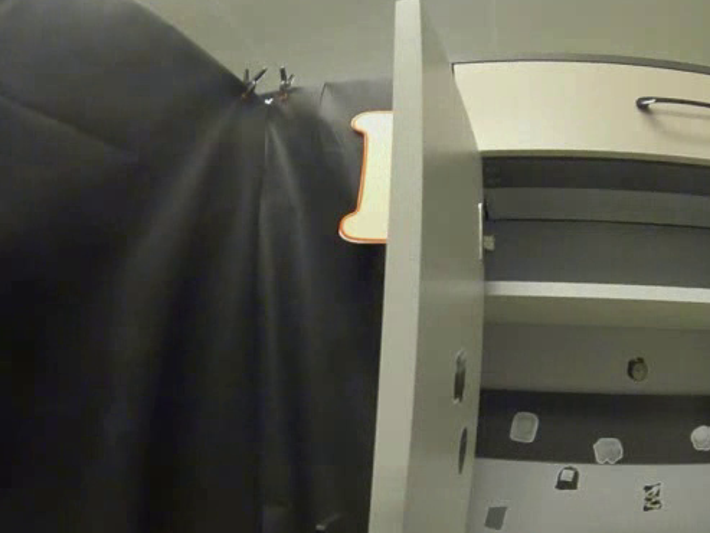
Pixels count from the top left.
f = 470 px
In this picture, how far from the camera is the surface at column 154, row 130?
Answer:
That's 0.707 metres.
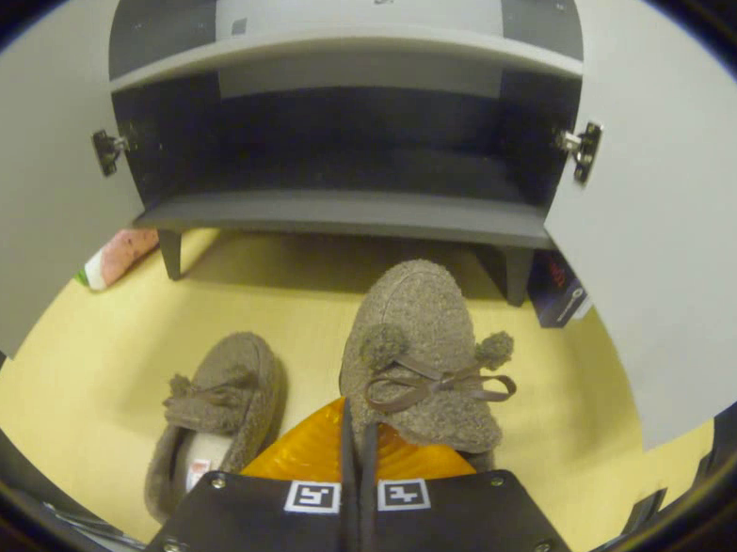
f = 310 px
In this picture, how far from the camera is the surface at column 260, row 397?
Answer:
That's 0.187 metres.
